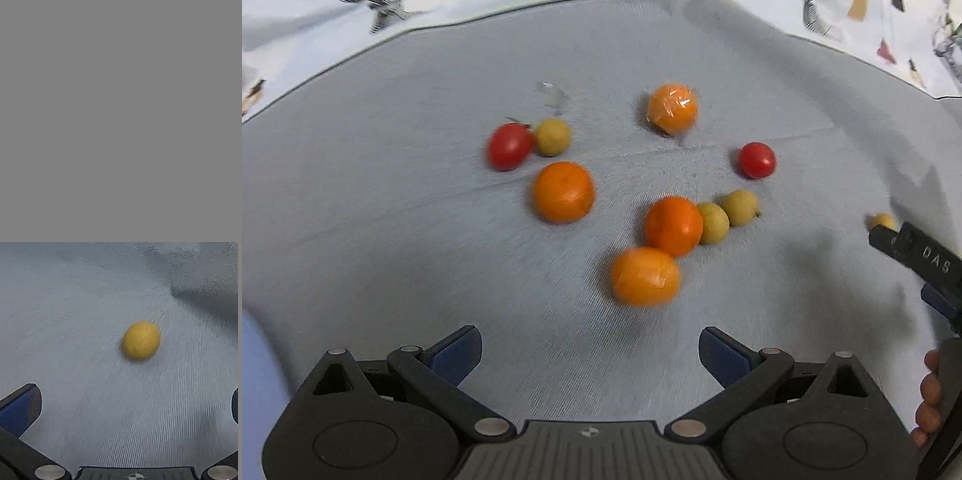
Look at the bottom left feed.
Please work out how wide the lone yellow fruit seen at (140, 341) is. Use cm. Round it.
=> 3 centimeters
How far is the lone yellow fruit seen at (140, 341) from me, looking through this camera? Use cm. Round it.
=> 21 centimeters
